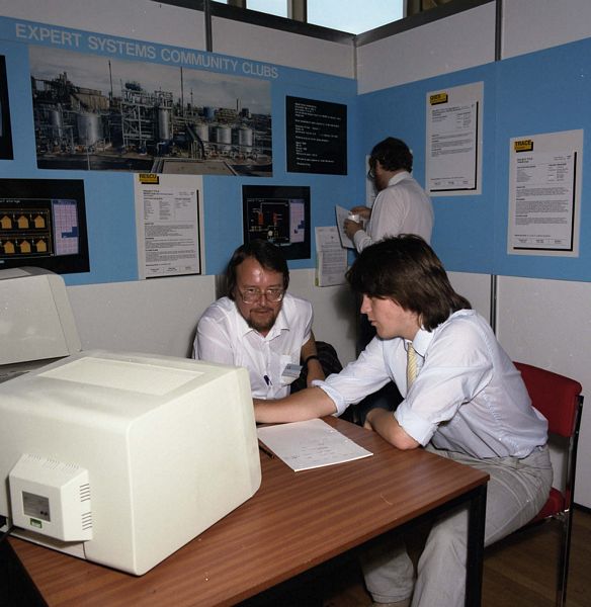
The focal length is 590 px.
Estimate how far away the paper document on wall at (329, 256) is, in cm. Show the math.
Edge pixels: (331, 225), (332, 286)
Physical size ≈ 37.1 cm
Size in pixels = √((332 - 331)² + (286 - 225)²) = 61 px
Distance from the camera = focal length · physical size / size in pixels = 590 · 37.1 / 61 = 358.8 cm
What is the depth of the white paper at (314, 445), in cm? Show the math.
Edge pixels: (257, 428), (372, 454)
Physical size ≈ 31.4 cm
Size in pixels = √((372 - 257)² + (454 - 428)²) = 118 px
Distance from the camera = focal length · physical size / size in pixels = 590 · 31.4 / 118 = 157.0 cm
